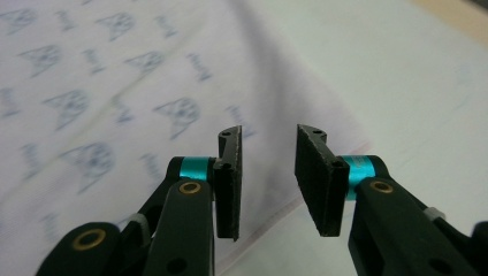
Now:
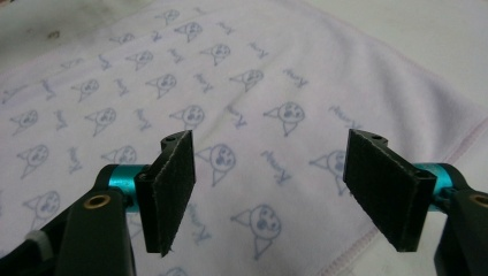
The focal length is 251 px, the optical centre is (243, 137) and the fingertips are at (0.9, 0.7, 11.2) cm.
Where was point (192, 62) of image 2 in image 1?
[84, 33]
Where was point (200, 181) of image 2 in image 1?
[64, 187]
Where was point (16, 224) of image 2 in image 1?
out of view
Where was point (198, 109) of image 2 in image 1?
[80, 96]
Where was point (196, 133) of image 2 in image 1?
[72, 127]
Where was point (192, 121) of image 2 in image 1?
[71, 111]
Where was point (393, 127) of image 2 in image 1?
[280, 133]
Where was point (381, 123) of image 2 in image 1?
[272, 128]
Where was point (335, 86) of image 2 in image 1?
[239, 83]
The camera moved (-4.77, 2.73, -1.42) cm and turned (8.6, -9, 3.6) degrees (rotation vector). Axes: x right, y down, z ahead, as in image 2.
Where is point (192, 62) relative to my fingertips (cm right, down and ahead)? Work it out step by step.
Match in image 1: (84, 33)
Lens distortion: small
Without the rotation = (84, 33) rotated by (-8.6, 9, -3.6) degrees = (136, 89)
Disparity in x = 136 - 192 = -56 px
Pixels from centre = 136 - 243 = -107 px
Depth = (focal length * move right - pixels from centre * move ahead) / disparity = (251 * (-4.77) - (-107) * (-1.42)) / (-56) = (-1197.27 - 151.94) / (-56) = -1349.21 / (-56) = 24.1 cm
Right of the camera = (x - centre x) * depth / focal length = (192 - 243) * 24.1 / 251 = -4.9 cm
Down from the camera = (y - centre y) * depth / focal length = (62 - 137) * 24.1 / 251 = -7.2 cm
Offset = (right, down, depth) - fingertips = (-4.9, -7.2, 24.1) - (0.9, 0.7, 11.2) = (-5.8, -7.9, 12.9) cm
Between the fingers? no
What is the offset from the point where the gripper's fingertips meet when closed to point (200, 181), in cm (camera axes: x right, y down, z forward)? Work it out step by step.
Match in image 1: (64, 187)
Lens distortion: small
Without the rotation = (64, 187) rotated by (-8.6, 9, -3.6) degrees = (116, 231)
Disparity in x = 116 - 200 = -84 px
Pixels from centre = 116 - 243 = -127 px
Depth = (focal length * move right - pixels from centre * move ahead) / disparity = (251 * (-4.77) - (-127) * (-1.42)) / (-84) = (-1197.27 - 180.34) / (-84) = -1377.61 / (-84) = 16.4 cm
Right of the camera = (x - centre x) * depth / focal length = (200 - 243) * 16.4 / 251 = -2.8 cm
Down from the camera = (y - centre y) * depth / focal length = (181 - 137) * 16.4 / 251 = 2.9 cm
Offset = (right, down, depth) - fingertips = (-2.8, 2.9, 16.4) - (0.9, 0.7, 11.2) = (-3.7, 2.2, 5.2) cm
Between the fingers? no
